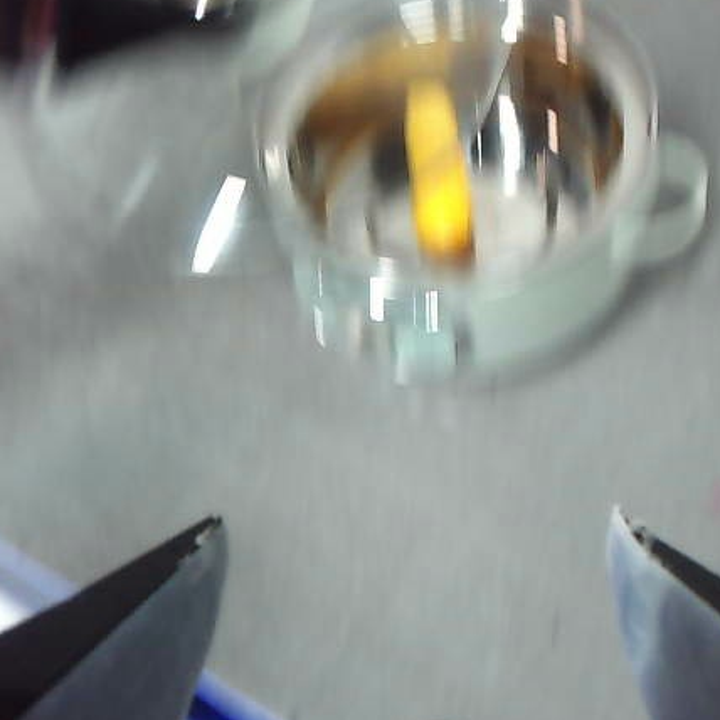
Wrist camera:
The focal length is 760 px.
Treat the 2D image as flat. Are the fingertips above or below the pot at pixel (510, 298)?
The fingertips appear below the pot at pixel (510, 298) in the 2D image.
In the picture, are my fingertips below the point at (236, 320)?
Yes.
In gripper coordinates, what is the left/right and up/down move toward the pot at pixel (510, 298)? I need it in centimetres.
The gripper should go 4.5cm right and 3.2cm down.
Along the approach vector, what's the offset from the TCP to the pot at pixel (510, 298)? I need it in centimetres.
29.1cm ahead.
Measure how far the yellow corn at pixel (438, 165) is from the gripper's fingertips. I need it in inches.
About 15.9in from the yellow corn at pixel (438, 165).
